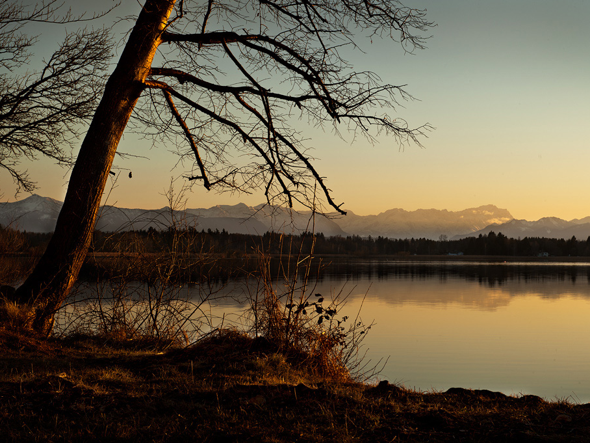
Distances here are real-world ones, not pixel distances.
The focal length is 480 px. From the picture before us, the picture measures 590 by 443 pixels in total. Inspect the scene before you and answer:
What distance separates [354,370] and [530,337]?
10022 millimetres

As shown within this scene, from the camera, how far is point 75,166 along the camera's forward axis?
6573mm

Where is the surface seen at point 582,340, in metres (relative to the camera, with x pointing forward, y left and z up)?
(15.43, -9.32, -3.86)

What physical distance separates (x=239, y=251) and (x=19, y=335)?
460 cm

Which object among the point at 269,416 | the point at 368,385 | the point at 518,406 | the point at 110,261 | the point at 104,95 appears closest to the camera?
the point at 269,416

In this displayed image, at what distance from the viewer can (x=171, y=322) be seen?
8.25 meters

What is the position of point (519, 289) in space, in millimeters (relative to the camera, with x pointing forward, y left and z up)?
(31822, -14982, -4557)

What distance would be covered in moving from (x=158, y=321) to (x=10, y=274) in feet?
43.7

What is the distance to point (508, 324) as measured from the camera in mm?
18275

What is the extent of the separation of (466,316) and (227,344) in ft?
52.5

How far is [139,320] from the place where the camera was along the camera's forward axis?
8130 millimetres

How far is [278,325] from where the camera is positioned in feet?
20.9

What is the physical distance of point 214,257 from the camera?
8.48 m

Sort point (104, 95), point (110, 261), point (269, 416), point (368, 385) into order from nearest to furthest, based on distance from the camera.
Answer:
point (269, 416) → point (368, 385) → point (104, 95) → point (110, 261)

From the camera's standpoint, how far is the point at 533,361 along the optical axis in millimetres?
12478

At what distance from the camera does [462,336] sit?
15.7 m

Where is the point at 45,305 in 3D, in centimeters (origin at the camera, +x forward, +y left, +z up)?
(639, 329, -111)

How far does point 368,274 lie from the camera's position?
4362 cm

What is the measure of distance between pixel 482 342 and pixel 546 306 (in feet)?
34.2

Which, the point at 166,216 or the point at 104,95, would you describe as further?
the point at 166,216

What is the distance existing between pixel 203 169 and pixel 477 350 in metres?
10.1

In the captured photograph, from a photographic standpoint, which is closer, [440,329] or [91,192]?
[91,192]
